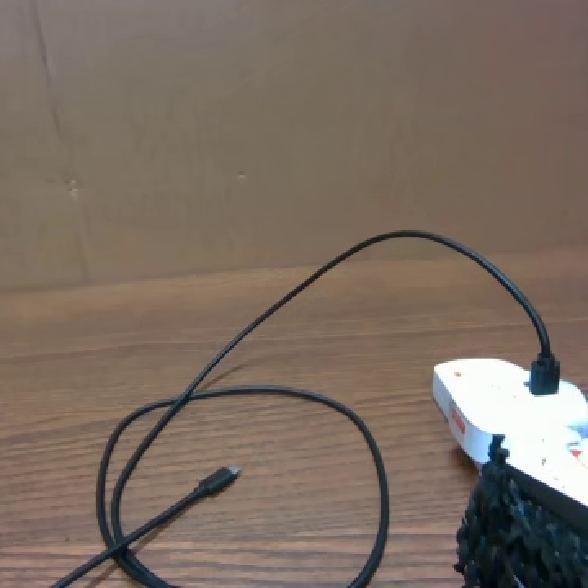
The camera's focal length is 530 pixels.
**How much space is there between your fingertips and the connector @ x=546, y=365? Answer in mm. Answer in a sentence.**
Distance from the claw tips to the connector @ x=546, y=365 is estimated at 266 millimetres.

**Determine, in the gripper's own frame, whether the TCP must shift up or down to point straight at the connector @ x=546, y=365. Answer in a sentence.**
In the gripper's frame, the vertical direction toward the connector @ x=546, y=365 is down.

